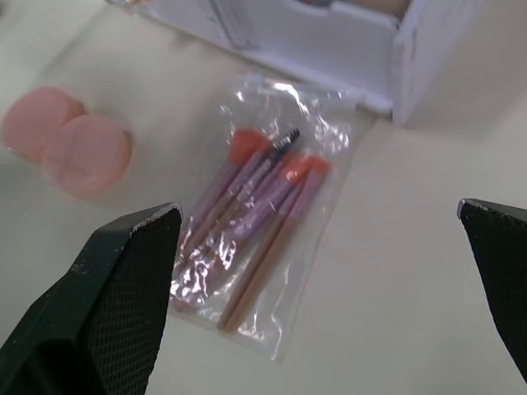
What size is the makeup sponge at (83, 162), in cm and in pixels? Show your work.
Real size ≈ 5.4 cm
Edges: (65, 190), (112, 120)
Apparent size = √((112 − 65)² + (190 − 120)²) = 84 px
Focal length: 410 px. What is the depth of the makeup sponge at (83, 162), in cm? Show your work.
Distance from the camera = focal length × real size / apparent size = 410 × 5.4 / 84 = 26.4 cm
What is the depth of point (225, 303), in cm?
20.8
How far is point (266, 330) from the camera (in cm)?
19.9
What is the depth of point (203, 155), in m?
0.251
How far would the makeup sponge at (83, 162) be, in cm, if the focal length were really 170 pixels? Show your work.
Distance from the camera = focal length × real size / apparent size = 170 × 5.4 / 84 = 10.9 cm
